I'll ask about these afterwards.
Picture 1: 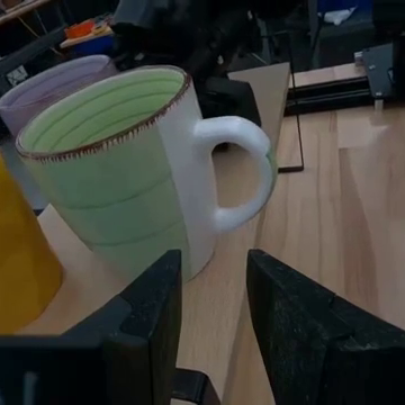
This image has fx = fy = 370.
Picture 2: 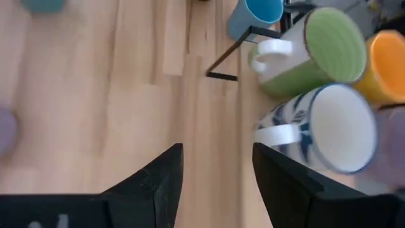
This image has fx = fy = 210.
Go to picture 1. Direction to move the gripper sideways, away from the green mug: right.
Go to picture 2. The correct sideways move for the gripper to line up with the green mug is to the right.
